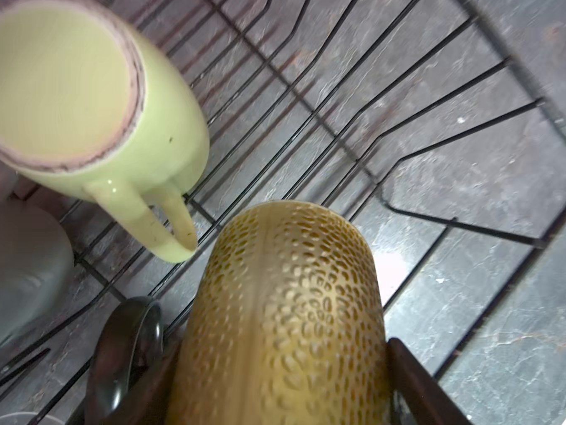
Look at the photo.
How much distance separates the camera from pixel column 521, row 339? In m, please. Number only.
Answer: 0.279
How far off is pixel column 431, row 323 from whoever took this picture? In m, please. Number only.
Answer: 0.264
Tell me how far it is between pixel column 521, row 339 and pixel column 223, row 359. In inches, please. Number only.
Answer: 13.1
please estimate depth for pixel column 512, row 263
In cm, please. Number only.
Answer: 27.4
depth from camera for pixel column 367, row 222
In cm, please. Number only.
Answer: 24.9
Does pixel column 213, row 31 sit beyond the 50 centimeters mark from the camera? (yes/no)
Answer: No.
